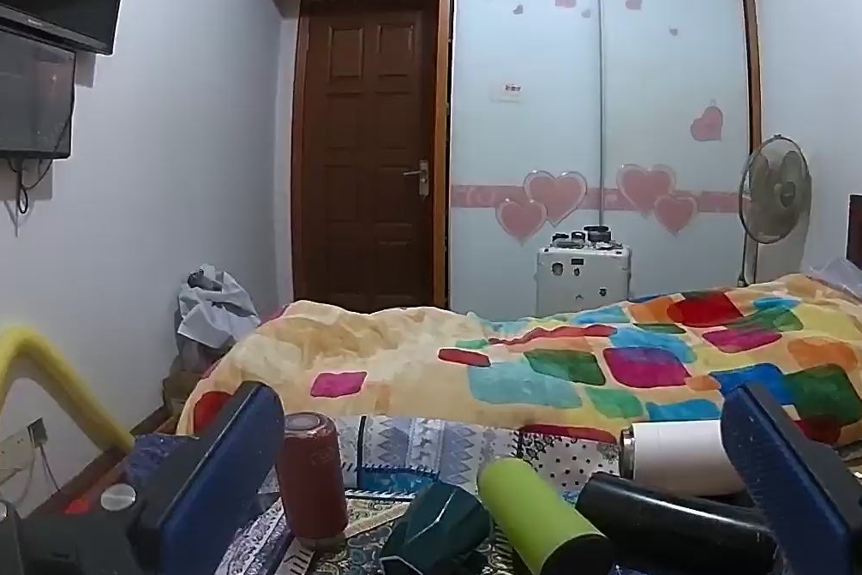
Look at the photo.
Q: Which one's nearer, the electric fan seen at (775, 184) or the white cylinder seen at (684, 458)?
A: the white cylinder
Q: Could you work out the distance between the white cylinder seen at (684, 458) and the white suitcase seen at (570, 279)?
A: approximately 1.53 metres
